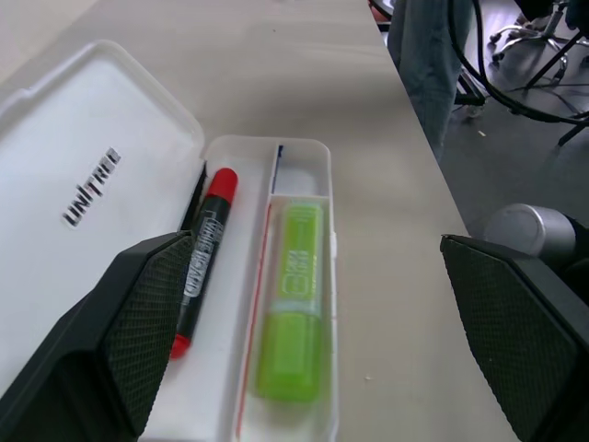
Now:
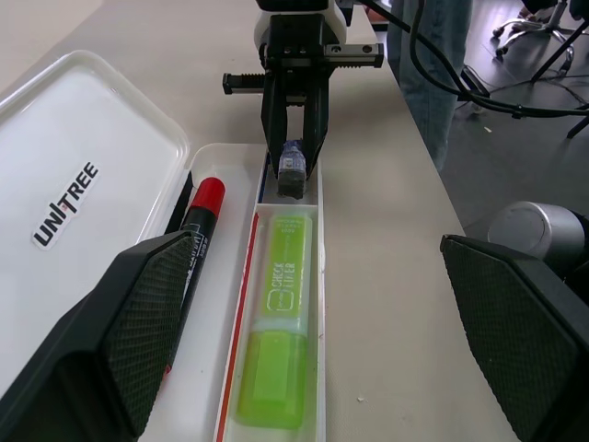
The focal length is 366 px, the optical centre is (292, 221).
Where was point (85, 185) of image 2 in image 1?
[108, 170]
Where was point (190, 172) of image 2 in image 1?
[205, 162]
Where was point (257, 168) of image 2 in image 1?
[268, 160]
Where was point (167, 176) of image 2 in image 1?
[184, 165]
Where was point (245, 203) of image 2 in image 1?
[258, 193]
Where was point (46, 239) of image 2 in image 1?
[74, 219]
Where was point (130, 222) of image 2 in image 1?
[150, 207]
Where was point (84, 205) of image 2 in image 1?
[108, 189]
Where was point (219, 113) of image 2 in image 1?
[230, 107]
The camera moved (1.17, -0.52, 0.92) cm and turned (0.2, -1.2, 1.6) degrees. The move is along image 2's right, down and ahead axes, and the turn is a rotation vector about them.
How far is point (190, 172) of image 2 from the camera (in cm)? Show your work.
In image 1: (205, 162)
Lens distortion: small
Without the rotation = (205, 162) rotated by (-0.2, 1.2, -1.6) degrees = (212, 166)
Shift in x = 212 - 190 = 22 px
Pixels from centre = 212 - 292 = -80 px
Depth = (focal length * move right - pixels from centre * move ahead) / shift = (366 * 1.17 - (-80) * 0.92) / 22 = (428.22 - (-73.6)) / 22 = 501.82 / 22 = 22.8 cm
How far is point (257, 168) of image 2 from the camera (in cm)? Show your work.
In image 1: (268, 160)
Lens distortion: small
Without the rotation = (268, 160) rotated by (-0.2, 1.2, -1.6) degrees = (274, 162)
Shift in x = 274 - 257 = 17 px
Pixels from centre = 274 - 292 = -18 px
Depth = (focal length * move right - pixels from centre * move ahead) / shift = (366 * 1.17 - (-18) * 0.92) / 17 = (428.22 - (-16.56)) / 17 = 444.78 / 17 = 26.2 cm
